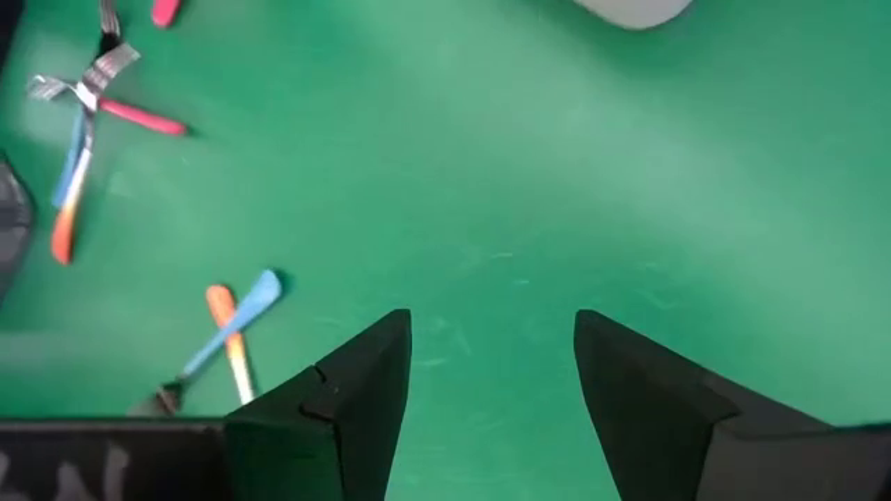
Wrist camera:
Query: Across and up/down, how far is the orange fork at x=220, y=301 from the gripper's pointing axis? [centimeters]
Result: 17.9 to the left, 9.2 down
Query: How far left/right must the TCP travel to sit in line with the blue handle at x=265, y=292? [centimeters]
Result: 14.1 to the left
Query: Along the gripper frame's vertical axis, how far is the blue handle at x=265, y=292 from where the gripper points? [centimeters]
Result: 8.0 down
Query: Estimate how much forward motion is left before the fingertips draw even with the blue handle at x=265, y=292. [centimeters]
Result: 18.8
